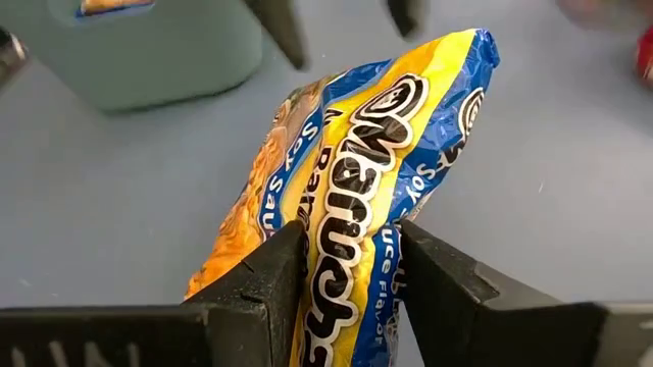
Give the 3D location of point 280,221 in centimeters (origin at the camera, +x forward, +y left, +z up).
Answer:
(10.8, 1.4, -1.3)

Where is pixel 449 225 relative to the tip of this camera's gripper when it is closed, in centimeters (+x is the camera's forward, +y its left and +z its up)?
(6.4, -5.5, -0.5)

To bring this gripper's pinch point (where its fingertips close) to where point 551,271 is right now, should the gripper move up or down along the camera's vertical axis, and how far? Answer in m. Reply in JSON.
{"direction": "down", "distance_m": 0.023}

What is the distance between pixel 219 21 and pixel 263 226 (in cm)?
17.1

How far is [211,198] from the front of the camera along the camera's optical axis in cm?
20.5

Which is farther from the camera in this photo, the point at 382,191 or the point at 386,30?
the point at 386,30

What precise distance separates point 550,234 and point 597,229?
0.074 feet

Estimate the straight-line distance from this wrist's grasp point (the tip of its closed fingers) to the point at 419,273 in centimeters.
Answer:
2.9

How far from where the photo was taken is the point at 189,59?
0.235m

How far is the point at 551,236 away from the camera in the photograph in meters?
0.163

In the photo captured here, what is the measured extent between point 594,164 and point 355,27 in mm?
226

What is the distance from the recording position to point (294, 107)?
13.1 centimetres

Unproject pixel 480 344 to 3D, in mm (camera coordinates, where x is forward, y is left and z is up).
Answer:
(59, -28, -29)

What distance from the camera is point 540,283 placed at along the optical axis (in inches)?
5.88

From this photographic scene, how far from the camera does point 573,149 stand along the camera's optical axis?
195 millimetres

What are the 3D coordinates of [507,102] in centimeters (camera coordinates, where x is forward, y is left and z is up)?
(22.6, -12.6, 5.4)

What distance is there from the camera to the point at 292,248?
0.084 m

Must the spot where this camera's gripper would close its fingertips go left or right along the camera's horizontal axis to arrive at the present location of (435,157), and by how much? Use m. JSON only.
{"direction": "right", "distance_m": 0.018}

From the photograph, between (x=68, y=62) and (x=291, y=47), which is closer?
(x=291, y=47)

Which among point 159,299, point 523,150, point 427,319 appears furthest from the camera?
point 523,150

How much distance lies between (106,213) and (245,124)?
10.7cm

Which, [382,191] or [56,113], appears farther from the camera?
[56,113]

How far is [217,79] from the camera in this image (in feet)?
0.835

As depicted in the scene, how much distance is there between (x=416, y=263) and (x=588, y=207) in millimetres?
142

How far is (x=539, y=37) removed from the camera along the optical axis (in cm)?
27.0

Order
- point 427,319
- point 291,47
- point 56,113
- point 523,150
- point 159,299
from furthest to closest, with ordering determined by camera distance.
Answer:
point 56,113, point 523,150, point 159,299, point 291,47, point 427,319

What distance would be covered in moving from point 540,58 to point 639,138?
0.302 feet
